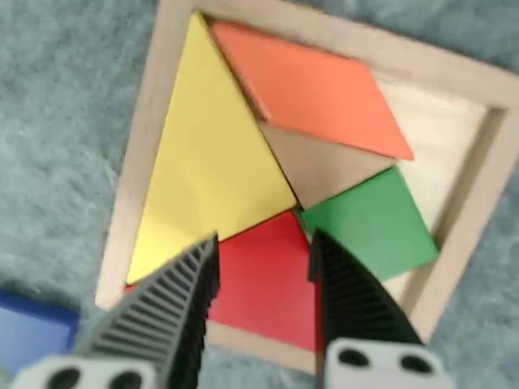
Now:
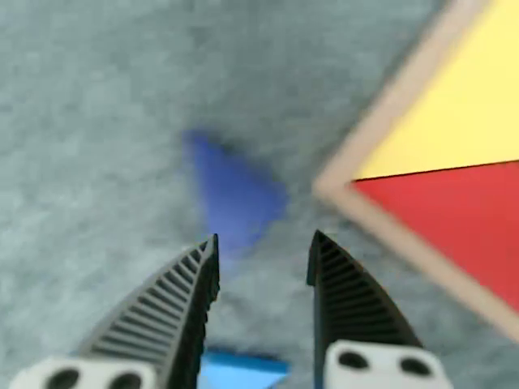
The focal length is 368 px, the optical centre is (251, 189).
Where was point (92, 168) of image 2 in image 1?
out of view
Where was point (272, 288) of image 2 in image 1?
hidden
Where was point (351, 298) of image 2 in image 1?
on the gripper
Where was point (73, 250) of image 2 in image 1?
out of view
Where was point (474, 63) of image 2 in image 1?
[187, 123]
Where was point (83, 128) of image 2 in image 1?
out of view
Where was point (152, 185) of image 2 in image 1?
out of view
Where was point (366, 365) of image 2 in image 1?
on the gripper
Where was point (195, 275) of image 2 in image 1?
on the gripper
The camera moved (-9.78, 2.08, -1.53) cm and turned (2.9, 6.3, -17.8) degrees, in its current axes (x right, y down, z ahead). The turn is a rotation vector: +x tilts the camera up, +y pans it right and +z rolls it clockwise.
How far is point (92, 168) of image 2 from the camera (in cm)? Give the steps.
In image 1: out of view, so can't triangulate
Depth by eye ≈ 15.6 cm
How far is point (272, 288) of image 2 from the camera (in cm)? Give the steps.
In image 1: hidden, so can't triangulate
Depth by eye ≈ 16.0 cm
